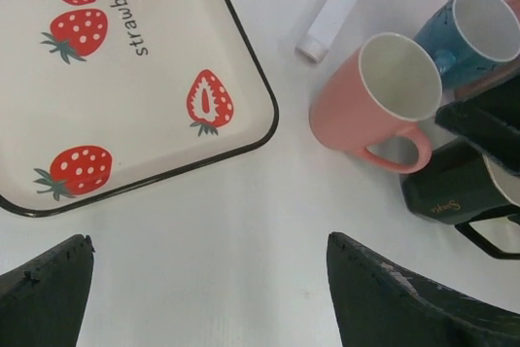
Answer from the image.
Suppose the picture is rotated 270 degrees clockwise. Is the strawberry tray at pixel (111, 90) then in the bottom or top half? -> bottom
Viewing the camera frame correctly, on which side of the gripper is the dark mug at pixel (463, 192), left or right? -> right
